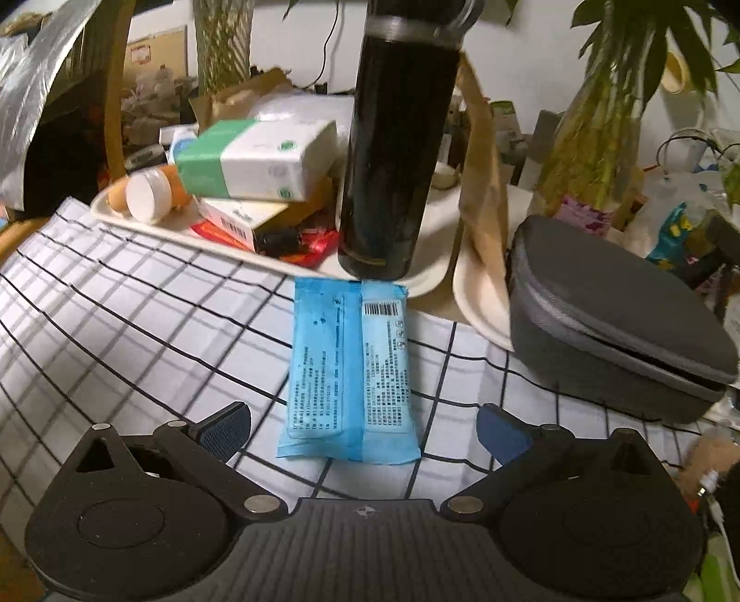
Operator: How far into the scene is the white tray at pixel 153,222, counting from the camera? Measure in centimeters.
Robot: approximately 29.7 centimeters
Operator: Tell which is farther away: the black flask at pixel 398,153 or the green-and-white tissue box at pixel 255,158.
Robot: the green-and-white tissue box
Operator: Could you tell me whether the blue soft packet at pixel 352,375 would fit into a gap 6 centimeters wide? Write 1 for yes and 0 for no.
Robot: 0
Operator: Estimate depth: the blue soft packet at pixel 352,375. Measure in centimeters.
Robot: approximately 20.3 centimeters
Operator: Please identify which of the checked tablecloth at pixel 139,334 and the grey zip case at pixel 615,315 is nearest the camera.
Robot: the grey zip case
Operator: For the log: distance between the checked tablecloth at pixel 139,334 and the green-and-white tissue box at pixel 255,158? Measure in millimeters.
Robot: approximately 165 millimeters
